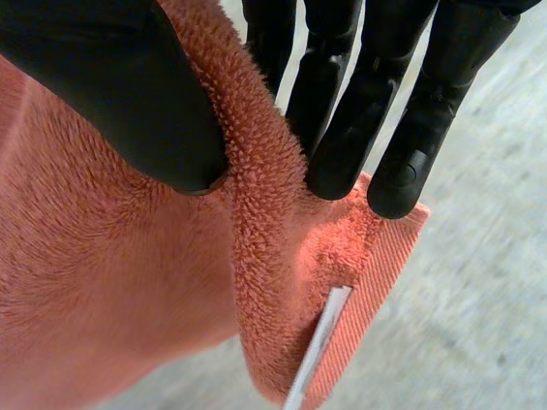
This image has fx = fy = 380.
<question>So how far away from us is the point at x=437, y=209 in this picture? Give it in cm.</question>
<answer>57.1 cm.</answer>
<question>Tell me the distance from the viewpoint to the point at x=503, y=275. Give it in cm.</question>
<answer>52.2 cm.</answer>
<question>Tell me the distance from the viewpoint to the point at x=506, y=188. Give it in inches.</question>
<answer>22.7 in.</answer>
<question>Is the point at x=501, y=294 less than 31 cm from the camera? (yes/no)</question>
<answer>No.</answer>
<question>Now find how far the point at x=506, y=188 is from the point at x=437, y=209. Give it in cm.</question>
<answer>11.5 cm.</answer>
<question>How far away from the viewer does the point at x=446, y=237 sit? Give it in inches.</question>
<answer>21.7 in.</answer>
